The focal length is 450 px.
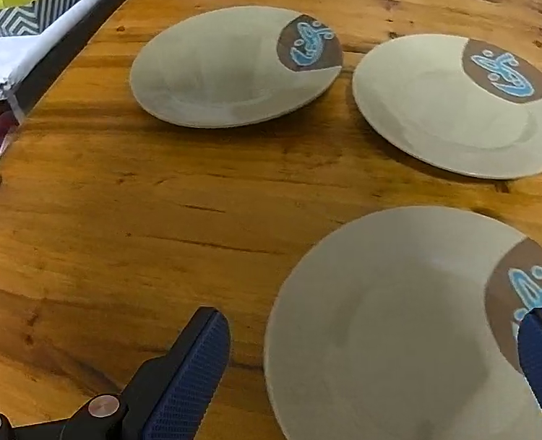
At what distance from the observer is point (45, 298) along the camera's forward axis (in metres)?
0.21

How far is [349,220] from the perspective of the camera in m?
0.23

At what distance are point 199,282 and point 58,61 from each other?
0.36m

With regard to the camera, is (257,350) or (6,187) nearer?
(257,350)

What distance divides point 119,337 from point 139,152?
12.0 centimetres

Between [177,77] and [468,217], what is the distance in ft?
0.69

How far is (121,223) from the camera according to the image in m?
0.24

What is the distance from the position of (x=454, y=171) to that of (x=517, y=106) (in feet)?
0.31

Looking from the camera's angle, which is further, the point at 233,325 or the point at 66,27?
the point at 66,27

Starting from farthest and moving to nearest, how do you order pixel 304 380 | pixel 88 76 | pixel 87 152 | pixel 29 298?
pixel 88 76 > pixel 87 152 > pixel 29 298 > pixel 304 380

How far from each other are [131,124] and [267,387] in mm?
197

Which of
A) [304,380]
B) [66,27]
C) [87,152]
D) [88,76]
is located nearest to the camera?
[304,380]

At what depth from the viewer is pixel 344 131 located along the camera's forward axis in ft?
0.88

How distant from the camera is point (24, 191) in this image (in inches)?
10.17

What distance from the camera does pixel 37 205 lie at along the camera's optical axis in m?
0.25

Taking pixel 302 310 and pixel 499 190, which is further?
pixel 499 190

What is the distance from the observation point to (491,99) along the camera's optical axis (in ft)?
0.87

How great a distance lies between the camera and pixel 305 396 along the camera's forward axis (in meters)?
0.17

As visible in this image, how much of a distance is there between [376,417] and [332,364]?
2.9cm

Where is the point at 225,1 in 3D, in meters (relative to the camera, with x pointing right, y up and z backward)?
(-0.051, 0.204, -0.387)

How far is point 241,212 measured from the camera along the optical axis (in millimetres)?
235

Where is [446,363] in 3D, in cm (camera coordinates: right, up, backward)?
(7.3, -6.3, -17.2)

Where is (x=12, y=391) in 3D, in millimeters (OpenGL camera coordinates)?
(-132, -84, -182)
